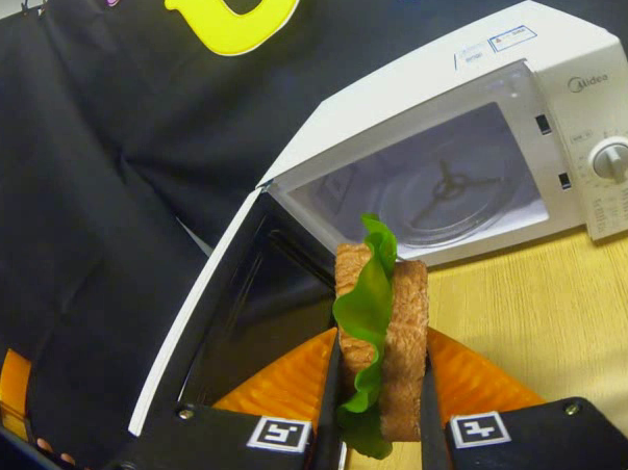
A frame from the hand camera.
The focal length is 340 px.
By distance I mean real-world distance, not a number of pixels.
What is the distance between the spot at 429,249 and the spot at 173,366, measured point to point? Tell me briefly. Best guess: 0.322 m.
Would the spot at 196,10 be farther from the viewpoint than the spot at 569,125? yes
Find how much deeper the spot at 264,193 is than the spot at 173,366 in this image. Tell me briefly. Roughly 0.150 m farther from the camera.
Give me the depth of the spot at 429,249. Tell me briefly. 0.397 m.
